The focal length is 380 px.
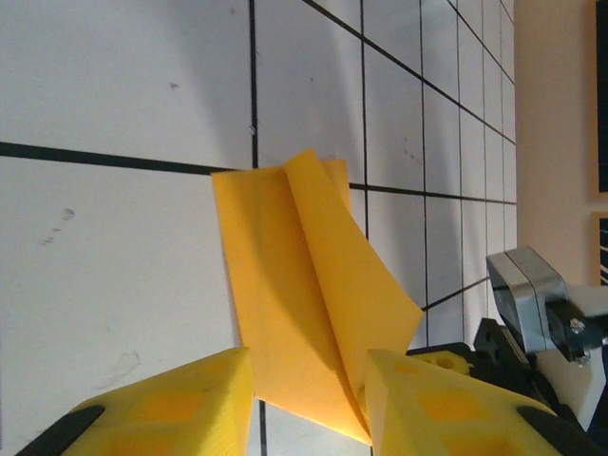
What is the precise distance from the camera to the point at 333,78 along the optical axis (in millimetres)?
224

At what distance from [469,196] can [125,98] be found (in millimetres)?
391

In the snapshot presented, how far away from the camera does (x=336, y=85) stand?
22.6 centimetres

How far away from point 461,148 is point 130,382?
386mm

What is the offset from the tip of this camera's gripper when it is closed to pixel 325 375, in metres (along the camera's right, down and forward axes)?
(0.011, 0.045, 0.110)

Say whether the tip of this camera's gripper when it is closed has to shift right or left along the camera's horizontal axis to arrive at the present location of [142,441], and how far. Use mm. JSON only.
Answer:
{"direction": "left", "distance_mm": 27}

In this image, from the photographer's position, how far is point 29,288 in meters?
0.108

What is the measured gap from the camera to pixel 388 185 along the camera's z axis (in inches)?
10.83

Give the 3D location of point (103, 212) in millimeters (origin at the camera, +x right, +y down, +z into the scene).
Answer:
(-66, -6, 123)

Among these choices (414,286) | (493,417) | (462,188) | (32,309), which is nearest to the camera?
(493,417)

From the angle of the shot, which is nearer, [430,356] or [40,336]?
[40,336]

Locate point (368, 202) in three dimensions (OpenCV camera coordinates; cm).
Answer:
(4.4, -1.8, 25.3)

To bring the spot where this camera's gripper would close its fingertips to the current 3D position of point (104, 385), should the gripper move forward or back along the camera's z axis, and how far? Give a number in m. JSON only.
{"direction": "forward", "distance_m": 0.029}

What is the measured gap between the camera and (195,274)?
15.0 centimetres

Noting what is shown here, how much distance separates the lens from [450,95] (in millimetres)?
382

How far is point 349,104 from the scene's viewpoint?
0.236 metres

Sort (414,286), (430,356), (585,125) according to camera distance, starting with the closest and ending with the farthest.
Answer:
(430,356) → (414,286) → (585,125)

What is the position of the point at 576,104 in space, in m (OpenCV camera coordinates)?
(0.454, -0.208, 0.616)

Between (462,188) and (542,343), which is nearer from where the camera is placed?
(542,343)

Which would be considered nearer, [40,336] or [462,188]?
[40,336]

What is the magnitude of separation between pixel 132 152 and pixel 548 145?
0.711 m

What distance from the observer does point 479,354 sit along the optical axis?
0.724 ft

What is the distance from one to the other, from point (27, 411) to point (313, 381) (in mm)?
128

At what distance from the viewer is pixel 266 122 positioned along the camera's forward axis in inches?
7.12

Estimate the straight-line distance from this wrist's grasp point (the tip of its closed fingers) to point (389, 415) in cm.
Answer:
2.7

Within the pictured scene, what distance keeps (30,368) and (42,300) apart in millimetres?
19

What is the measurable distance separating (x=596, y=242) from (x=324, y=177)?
2.066 feet
